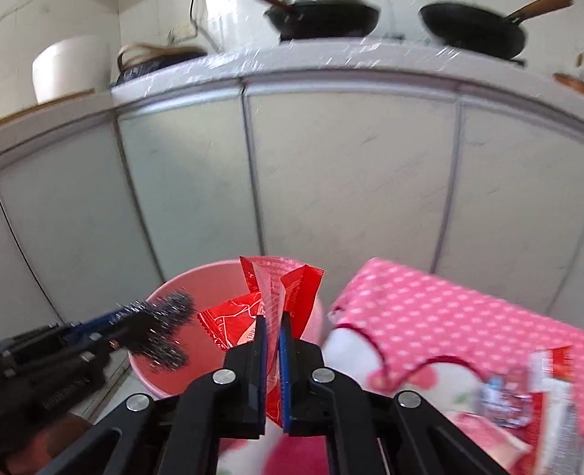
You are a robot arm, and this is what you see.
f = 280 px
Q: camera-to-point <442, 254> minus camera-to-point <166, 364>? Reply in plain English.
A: About 0.34m further away.
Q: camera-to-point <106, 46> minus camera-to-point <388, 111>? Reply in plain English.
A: About 0.14m further away.
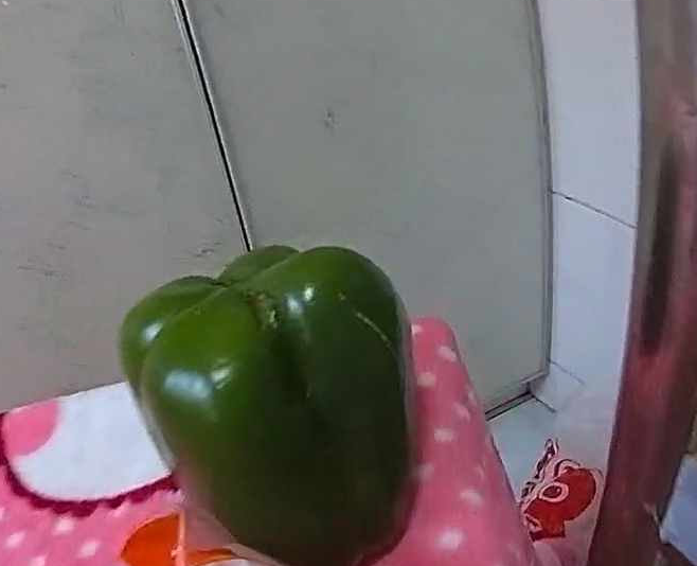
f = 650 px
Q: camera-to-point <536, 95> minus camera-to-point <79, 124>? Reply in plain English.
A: About 0.22m further away.
